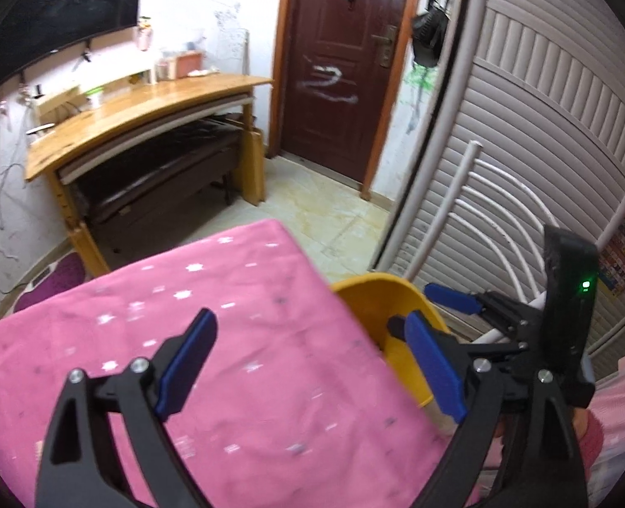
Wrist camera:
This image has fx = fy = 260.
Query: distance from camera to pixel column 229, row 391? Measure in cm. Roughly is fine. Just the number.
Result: 17
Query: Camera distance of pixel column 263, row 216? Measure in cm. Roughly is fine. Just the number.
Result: 145
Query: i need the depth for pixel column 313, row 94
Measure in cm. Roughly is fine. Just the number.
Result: 149
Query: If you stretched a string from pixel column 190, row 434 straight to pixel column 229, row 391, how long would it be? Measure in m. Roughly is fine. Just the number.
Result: 0.05
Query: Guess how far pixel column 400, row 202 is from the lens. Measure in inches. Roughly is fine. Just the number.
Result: 34
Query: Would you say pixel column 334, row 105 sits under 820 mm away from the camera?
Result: No
